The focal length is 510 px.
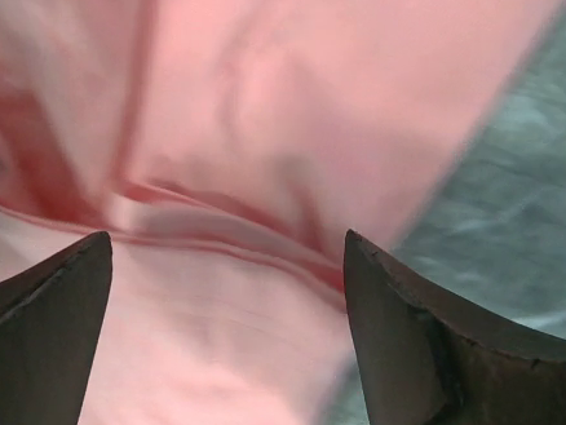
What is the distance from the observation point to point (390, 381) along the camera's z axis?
4.05 inches

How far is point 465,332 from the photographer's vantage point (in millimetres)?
81

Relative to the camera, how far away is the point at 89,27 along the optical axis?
0.541 feet

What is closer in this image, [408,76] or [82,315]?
[82,315]

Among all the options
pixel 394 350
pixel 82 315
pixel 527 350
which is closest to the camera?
pixel 527 350

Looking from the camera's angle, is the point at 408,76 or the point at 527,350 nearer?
the point at 527,350

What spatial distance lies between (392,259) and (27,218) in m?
0.147

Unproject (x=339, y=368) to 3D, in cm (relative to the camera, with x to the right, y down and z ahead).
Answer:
(2.0, 5.6, 18.7)

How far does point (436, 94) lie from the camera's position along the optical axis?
14.3cm

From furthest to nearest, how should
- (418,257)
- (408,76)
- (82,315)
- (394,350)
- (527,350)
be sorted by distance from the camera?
(418,257)
(408,76)
(82,315)
(394,350)
(527,350)

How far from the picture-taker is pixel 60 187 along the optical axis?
19.0 cm

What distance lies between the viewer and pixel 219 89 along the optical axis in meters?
0.159

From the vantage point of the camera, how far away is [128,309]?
0.654 feet

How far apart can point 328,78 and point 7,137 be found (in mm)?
127

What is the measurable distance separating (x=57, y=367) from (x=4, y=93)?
0.411ft

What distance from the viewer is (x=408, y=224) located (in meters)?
0.161

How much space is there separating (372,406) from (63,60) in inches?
5.75

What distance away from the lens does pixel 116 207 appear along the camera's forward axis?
0.602 feet

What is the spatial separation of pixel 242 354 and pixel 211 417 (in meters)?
0.039

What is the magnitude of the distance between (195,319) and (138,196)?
5.1 cm

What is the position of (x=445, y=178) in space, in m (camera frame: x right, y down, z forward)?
(0.048, -0.010, 0.153)

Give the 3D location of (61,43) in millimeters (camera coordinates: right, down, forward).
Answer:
(-77, -59, 168)

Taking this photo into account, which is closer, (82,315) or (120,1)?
(82,315)
